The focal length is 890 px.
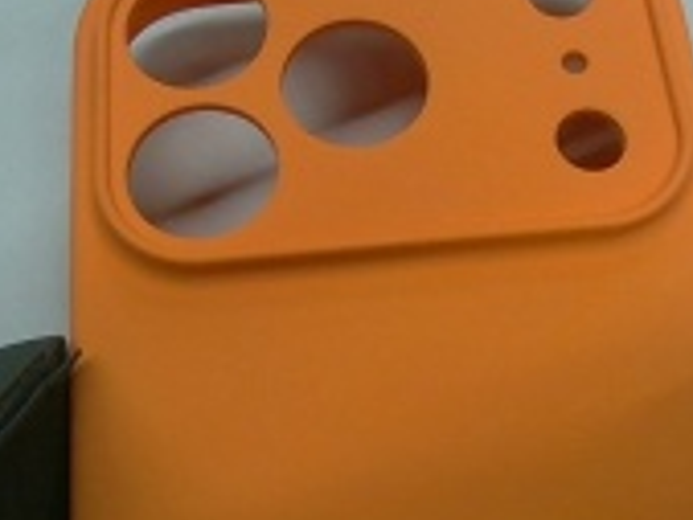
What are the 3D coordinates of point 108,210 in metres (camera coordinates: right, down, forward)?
(-0.024, -0.005, 0.090)

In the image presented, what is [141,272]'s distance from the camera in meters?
0.09

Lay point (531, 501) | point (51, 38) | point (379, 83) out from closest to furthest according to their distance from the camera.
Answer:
point (531, 501), point (379, 83), point (51, 38)

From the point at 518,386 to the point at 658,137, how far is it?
0.03m

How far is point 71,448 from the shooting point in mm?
85

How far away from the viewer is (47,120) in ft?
0.41

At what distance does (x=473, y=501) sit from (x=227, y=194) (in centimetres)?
4.7

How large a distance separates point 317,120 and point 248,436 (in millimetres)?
43

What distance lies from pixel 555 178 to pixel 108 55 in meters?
0.05

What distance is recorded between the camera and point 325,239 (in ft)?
0.29

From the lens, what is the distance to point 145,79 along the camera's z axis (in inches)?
3.80

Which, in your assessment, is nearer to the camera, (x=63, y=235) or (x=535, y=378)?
(x=535, y=378)

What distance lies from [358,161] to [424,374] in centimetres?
2.3

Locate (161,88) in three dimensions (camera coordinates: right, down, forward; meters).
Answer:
(-0.020, -0.018, 0.096)

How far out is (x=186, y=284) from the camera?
0.292 ft

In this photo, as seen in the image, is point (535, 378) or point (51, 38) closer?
point (535, 378)

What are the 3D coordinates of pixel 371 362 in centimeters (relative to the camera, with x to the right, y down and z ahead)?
(0.2, 1.0, 8.6)

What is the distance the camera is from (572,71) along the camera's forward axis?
96 millimetres

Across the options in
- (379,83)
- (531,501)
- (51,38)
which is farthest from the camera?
(51,38)

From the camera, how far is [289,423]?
0.08 meters

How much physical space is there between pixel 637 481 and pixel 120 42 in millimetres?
70

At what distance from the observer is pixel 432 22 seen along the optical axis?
0.10 m
